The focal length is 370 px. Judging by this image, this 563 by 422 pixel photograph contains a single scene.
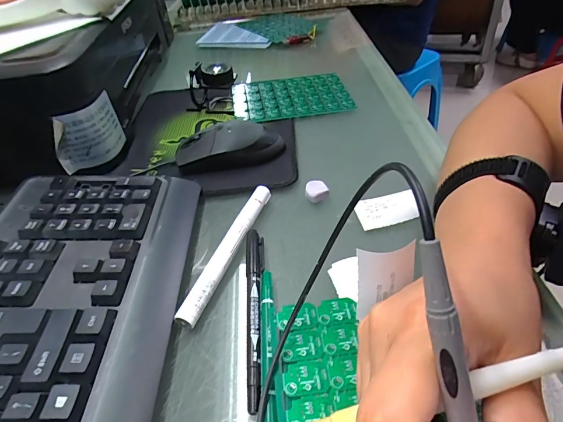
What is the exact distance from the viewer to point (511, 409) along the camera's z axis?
129mm

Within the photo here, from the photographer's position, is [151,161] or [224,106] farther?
[224,106]

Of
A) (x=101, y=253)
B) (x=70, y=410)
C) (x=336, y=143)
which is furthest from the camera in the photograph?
(x=336, y=143)

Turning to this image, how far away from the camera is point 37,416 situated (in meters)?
0.19

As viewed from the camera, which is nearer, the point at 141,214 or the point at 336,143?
the point at 141,214

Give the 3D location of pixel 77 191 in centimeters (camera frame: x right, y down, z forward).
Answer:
(-17.8, -1.7, 32.1)

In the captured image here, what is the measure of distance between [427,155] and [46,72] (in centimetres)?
36.8

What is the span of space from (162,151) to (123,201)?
0.13 meters

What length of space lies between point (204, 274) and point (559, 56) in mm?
2520

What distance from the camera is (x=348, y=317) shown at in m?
0.23

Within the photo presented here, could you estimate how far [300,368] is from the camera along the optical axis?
21.3cm

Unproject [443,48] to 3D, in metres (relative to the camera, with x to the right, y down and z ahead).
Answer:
(0.784, -0.785, 1.784)

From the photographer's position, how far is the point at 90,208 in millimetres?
307

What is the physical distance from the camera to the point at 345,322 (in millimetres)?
231

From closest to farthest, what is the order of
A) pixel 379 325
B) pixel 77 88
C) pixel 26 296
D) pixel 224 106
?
pixel 379 325 → pixel 26 296 → pixel 77 88 → pixel 224 106

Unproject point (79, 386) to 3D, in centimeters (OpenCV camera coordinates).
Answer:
(-11.2, 9.7, 20.4)

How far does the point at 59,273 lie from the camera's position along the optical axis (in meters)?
0.27

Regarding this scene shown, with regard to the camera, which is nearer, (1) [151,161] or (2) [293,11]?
(1) [151,161]

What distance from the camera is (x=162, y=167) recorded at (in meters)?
0.40

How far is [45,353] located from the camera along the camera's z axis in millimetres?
216

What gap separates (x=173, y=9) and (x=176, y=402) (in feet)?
2.81

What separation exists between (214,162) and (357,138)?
0.16 meters

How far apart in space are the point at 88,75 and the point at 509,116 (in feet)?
1.27
